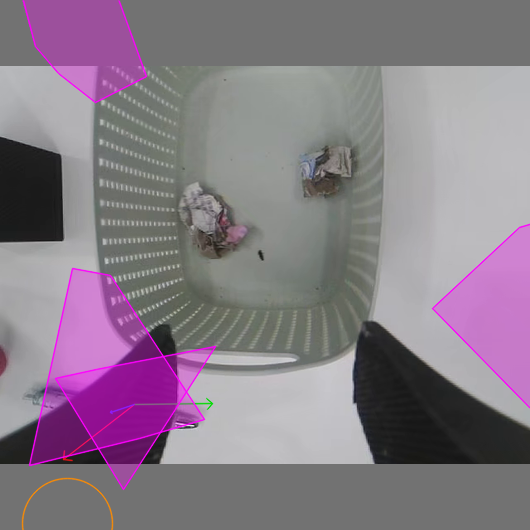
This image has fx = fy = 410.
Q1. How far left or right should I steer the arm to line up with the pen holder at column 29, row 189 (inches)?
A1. 6.7 inches left

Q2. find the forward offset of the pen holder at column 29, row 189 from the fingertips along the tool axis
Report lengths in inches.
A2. approx. 7.8 inches

